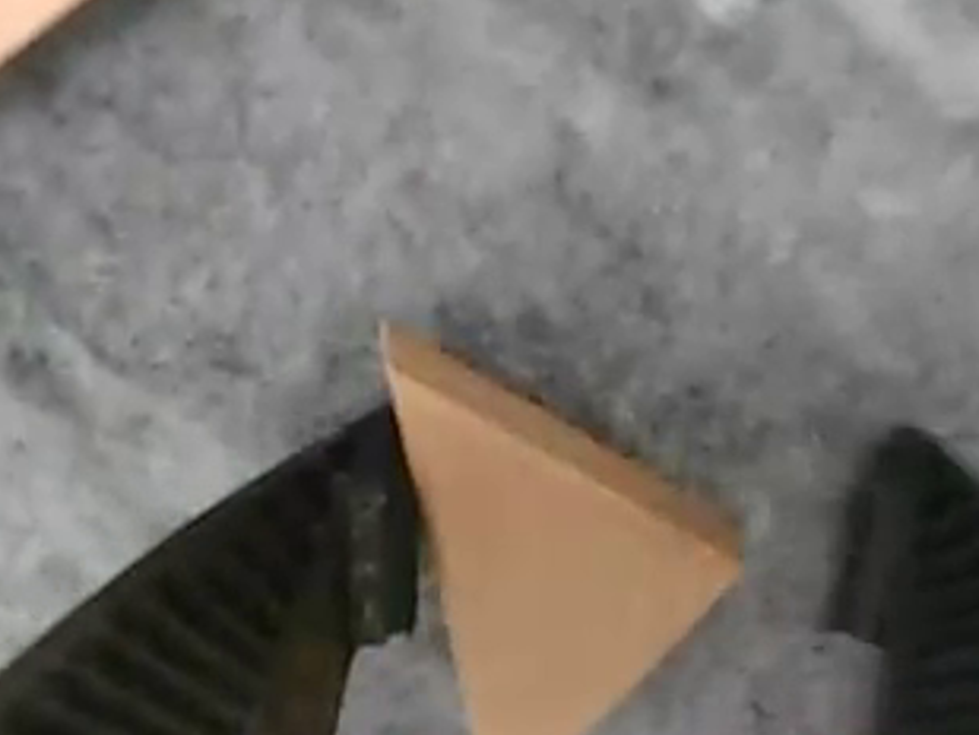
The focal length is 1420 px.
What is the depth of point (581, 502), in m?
0.11
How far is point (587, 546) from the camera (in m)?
0.11
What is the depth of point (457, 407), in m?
0.11
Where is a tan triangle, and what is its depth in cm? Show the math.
Location: (556, 568)
Opposite edges: (434, 578), (727, 511)
Size in the image = √((727 − 434)² + (578 − 511)²) = 301 px
Actual size ≈ 2.5 cm
Distance = focal length × actual size ÷ size in the image = 1420 × 2.5 ÷ 301 = 11.8 cm
